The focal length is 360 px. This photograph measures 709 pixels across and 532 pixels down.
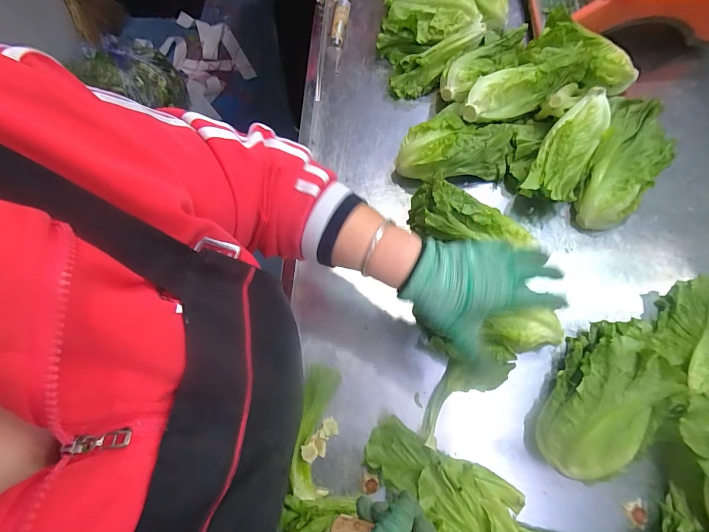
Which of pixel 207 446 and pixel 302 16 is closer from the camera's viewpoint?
pixel 207 446

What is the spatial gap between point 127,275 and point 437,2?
2.042 feet

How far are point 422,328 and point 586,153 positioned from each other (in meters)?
0.31

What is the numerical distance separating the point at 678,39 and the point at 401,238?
0.66m

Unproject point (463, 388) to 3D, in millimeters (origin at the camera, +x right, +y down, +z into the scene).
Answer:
(136, 152, 453)

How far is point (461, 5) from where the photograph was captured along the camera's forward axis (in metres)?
0.57

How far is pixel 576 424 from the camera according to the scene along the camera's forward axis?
393mm

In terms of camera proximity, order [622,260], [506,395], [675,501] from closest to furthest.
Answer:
[675,501], [622,260], [506,395]

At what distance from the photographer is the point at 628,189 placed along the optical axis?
47.8 cm

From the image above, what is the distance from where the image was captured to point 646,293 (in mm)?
488

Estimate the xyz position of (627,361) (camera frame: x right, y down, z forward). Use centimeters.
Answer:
(29.5, 10.2, 39.3)

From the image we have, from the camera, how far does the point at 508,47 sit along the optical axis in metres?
0.57

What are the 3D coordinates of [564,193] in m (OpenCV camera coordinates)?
(0.285, -0.099, 0.491)

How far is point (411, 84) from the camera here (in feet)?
1.94

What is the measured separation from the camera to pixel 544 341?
42.8cm

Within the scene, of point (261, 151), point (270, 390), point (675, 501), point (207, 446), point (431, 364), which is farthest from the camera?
point (431, 364)

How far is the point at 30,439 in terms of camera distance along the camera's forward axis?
0.539 ft

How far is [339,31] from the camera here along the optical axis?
64.1 cm

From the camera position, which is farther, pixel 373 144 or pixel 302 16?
pixel 302 16

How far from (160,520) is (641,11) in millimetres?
824

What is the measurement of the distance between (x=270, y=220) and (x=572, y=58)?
0.46 meters

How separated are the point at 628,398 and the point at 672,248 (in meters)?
0.26

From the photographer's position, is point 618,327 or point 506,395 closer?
point 618,327
